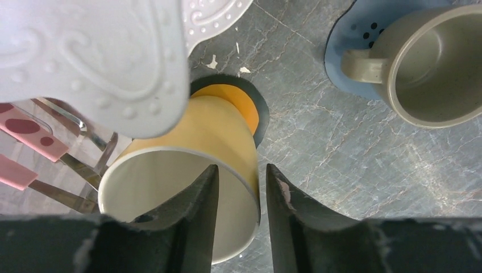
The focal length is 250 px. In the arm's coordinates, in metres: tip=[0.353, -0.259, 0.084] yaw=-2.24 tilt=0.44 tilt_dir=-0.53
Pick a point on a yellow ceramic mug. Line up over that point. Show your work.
Yellow ceramic mug: pixel (161, 162)
Spot straight below the gripper: (247, 127)
Offset right in the image ≈ -0.061 m
Offset up in the image ≈ -0.012 m
Image right, in the arm's axes = (cos(yaw), sin(yaw)) = (cos(-2.24), sin(-2.24)) = (-0.620, -0.784)
Image up, in the arm's axes = (-sin(yaw), cos(yaw)) = (0.784, -0.620)
Move = offset right × image right + offset up × image up = -0.061 × (-0.620, -0.784) + (-0.012) × (0.784, -0.620) = (0.028, 0.055) m
Target = tip + move = (0.353, -0.259) + (0.028, 0.055) = (0.381, -0.204) m
Distance to move = √(0.028² + 0.055²) = 0.062 m
Lined up already (within 0.02 m)? 0.062 ≥ 0.02, so no
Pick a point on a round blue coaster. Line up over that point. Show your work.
Round blue coaster: pixel (370, 15)
Spot straight below the gripper: (247, 127)
Offset right in the image ≈ 0.085 m
Offset up in the image ≈ 0.084 m
Image right, in the arm's axes = (cos(yaw), sin(yaw)) = (cos(-2.24), sin(-2.24)) = (-0.620, -0.784)
Image up, in the arm's axes = (-sin(yaw), cos(yaw)) = (0.784, -0.620)
Move = offset right × image right + offset up × image up = 0.085 × (-0.620, -0.784) + 0.084 × (0.784, -0.620) = (0.013, -0.119) m
Target = tip + move = (0.353, -0.259) + (0.013, -0.119) = (0.366, -0.378) m
Distance to move = √(0.013² + (-0.119)²) = 0.120 m
Lined up already (within 0.02 m)? 0.120 ≥ 0.02, so no
